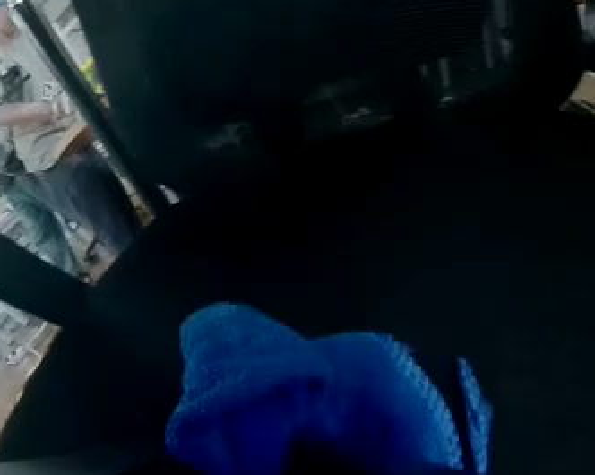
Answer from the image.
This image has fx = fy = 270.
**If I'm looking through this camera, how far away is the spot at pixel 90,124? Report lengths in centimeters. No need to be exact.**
40 centimeters

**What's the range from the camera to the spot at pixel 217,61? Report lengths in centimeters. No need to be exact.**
23 centimeters

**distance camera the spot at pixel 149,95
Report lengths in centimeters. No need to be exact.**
25 centimeters

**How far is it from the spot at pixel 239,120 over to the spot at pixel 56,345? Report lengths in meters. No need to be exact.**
0.29 meters

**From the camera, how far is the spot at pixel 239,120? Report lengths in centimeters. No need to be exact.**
28 centimeters

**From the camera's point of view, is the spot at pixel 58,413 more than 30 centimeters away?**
no

